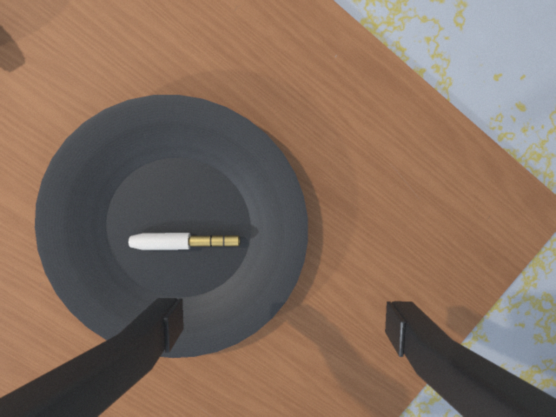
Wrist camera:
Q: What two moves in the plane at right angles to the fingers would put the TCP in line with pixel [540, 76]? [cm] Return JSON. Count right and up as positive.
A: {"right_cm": 16.0, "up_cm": 11.2}
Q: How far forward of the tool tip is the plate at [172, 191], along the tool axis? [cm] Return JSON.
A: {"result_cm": 7.3}
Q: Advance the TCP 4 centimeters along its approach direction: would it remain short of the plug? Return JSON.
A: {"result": true}
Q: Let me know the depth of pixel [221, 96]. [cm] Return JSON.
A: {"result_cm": 19.8}
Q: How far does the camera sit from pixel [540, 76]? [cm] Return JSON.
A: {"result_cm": 21.1}
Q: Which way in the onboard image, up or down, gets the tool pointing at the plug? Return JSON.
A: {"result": "up"}
